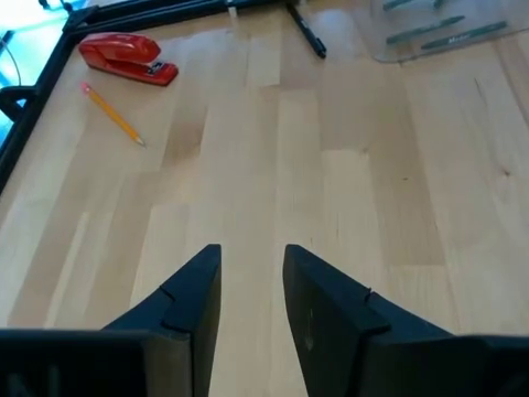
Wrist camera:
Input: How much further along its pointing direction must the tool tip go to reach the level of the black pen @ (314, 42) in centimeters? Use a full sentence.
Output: Only counting the approach direction, the black pen @ (314, 42) is forward of the fingertip plane by 41.3 cm.
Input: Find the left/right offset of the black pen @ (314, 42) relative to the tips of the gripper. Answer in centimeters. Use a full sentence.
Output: The arm's lateral step to align the jaws with the black pen @ (314, 42) is 11.1 cm to the right.
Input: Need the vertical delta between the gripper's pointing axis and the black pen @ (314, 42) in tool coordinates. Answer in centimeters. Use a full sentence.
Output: Measured in the wrist cam image, the black pen @ (314, 42)'s vertical distance from the end effector's aim line is 9.3 cm up.
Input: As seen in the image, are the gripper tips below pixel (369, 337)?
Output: No.
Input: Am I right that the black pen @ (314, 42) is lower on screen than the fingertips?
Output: No.
